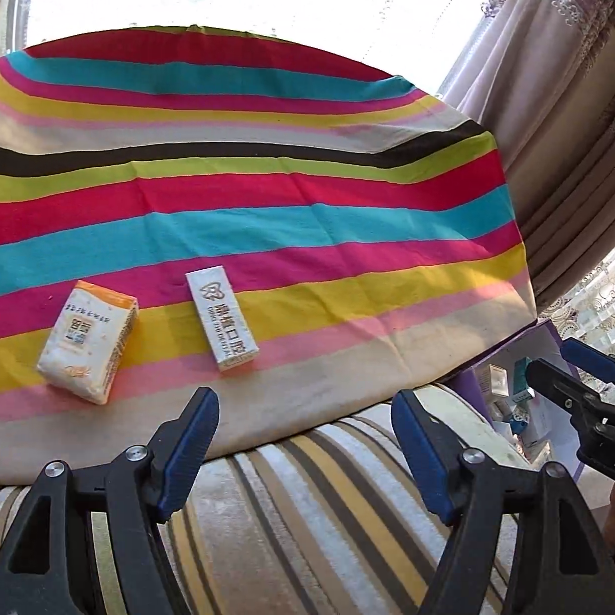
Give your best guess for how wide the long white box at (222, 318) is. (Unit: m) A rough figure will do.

0.03 m

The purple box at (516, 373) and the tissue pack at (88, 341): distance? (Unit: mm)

535 mm

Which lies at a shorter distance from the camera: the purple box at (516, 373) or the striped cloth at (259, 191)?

The striped cloth

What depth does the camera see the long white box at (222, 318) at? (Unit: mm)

210 mm

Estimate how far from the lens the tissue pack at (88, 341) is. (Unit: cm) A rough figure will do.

16 cm

